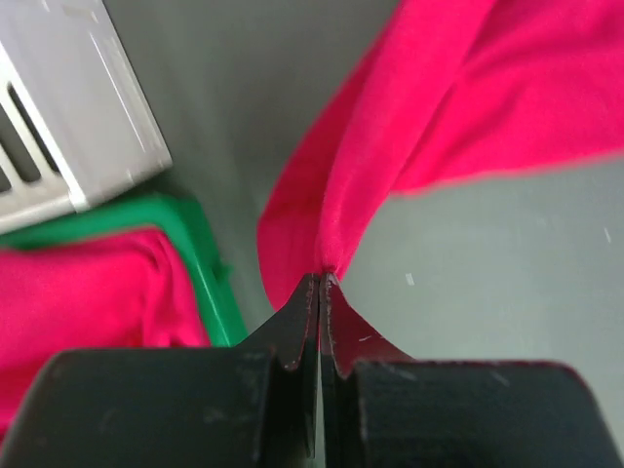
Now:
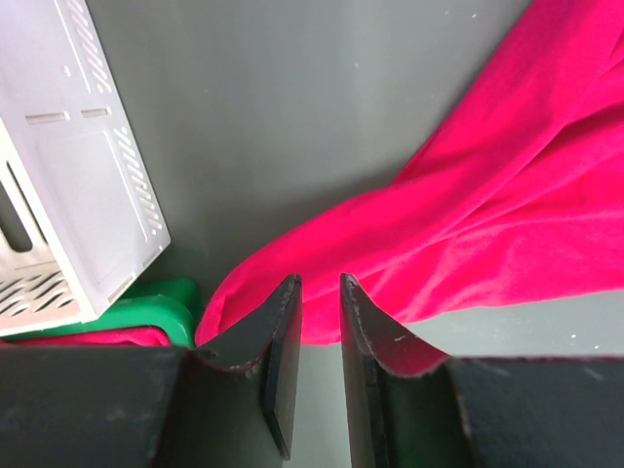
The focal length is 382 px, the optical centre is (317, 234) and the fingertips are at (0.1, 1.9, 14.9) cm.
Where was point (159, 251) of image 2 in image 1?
[160, 167]
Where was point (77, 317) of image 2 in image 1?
[72, 200]
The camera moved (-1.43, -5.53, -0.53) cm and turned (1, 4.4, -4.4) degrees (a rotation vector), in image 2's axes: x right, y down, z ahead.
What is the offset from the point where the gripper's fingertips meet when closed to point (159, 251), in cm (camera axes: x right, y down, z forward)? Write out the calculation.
Match in image 1: (160, 167)
Lens distortion: small
With the camera's turn undone = (160, 167) rotated by (-1, -4.4, 4.4) degrees = (131, 158)
Shift in y = 158 − 251 = -93 px
Pixels from centre = 158 − 234 = -76 px
Depth = (focal length × move down − pixels from centre × move ahead) / shift = (382 × (-5.53) − (-76) × (-0.53)) / (-93) = (-2112.46 − 40.28) / (-93) = -2152.74 / (-93) = 23.1 cm
Right of the camera = (x − centre x) × depth / focal length = (159 − 317) × 23.1 / 382 = -9.6 cm
Down from the camera = (y − centre y) × depth / focal length = (251 − 234) × 23.1 / 382 = 1.0 cm
From the fingertips = (right, down, depth) − fingertips = (-9.6, 1.0, 23.1) − (0.1, 1.9, 14.9) = (-9.7, -0.9, 8.2) cm
Is that point where the fingertips would close? no
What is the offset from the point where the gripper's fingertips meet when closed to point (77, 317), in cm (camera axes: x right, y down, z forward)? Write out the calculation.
Match in image 1: (72, 200)
Lens distortion: small
With the camera's turn undone = (72, 200) rotated by (-1, -4.4, 4.4) degrees = (32, 184)
Shift in y = 184 − 317 = -133 px
Pixels from centre = 184 − 234 = -50 px
Depth = (focal length × move down − pixels from centre × move ahead) / shift = (382 × (-5.53) − (-50) × (-0.53)) / (-133) = (-2112.46 − 26.5) / (-133) = -2138.96 / (-133) = 16.1 cm
Right of the camera = (x − centre x) × depth / focal length = (77 − 317) × 16.1 / 382 = -10.1 cm
Down from the camera = (y − centre y) × depth / focal length = (317 − 234) × 16.1 / 382 = 3.5 cm
From the fingertips = (right, down, depth) − fingertips = (-10.1, 3.5, 16.1) − (0.1, 1.9, 14.9) = (-10.2, 1.6, 1.2) cm
Is that point where the fingertips would close? no
